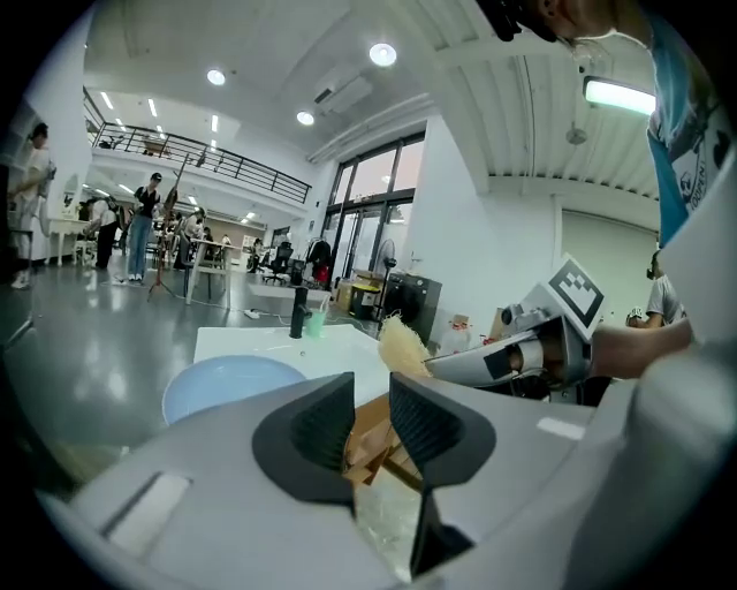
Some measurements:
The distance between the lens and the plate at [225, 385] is 25 cm.
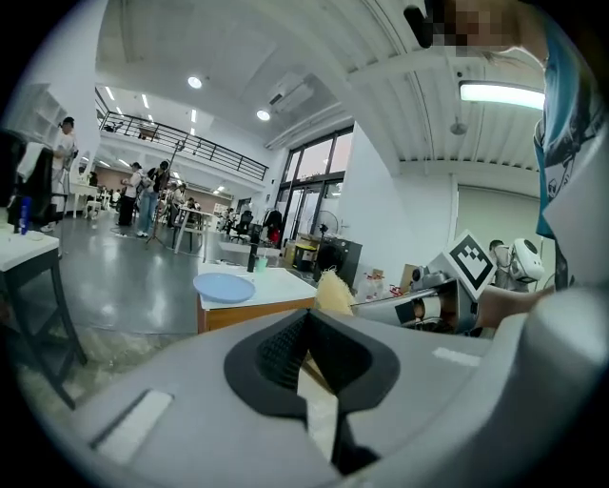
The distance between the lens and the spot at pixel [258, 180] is 572 cm.
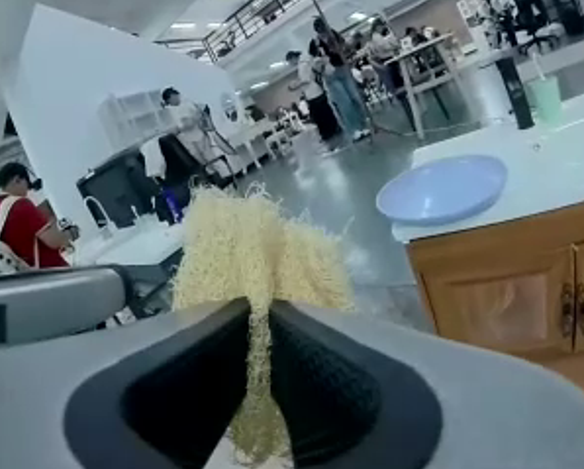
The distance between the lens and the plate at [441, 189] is 56 cm.
